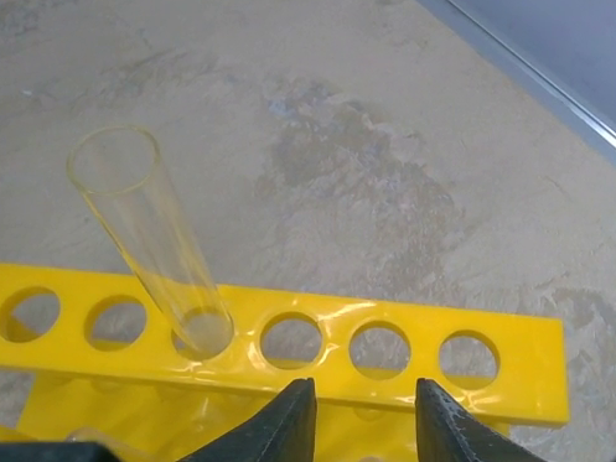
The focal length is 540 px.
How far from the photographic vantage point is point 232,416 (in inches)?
10.02

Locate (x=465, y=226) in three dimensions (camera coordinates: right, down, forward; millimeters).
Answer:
(96, -3, 320)

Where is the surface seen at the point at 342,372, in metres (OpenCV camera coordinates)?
(0.012, 0.049, 0.184)

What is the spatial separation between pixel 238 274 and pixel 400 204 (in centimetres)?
10.6

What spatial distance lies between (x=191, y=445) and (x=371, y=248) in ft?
0.469

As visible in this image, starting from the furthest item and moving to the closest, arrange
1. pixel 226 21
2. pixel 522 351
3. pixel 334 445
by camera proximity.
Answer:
pixel 226 21, pixel 334 445, pixel 522 351

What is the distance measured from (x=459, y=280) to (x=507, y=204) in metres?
0.064

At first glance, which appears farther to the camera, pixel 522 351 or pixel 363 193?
pixel 363 193

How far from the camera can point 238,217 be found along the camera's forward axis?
1.090 ft

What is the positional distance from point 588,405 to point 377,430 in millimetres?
112

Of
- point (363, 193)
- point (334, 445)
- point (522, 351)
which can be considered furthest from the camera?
point (363, 193)

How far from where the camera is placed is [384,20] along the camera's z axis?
1.388 feet

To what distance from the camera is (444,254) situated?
12.22 inches

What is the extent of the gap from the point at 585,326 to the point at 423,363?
0.487ft

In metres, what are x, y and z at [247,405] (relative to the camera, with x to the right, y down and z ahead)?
(-0.028, 0.083, 0.256)

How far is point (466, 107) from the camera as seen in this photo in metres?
0.372

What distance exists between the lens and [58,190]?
0.349 m

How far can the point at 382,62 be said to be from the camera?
1.307ft

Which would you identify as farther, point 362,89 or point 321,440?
point 362,89

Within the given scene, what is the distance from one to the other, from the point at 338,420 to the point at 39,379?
145mm

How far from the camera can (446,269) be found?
1.000 feet

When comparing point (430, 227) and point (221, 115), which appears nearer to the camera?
point (430, 227)

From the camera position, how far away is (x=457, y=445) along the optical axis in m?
0.089
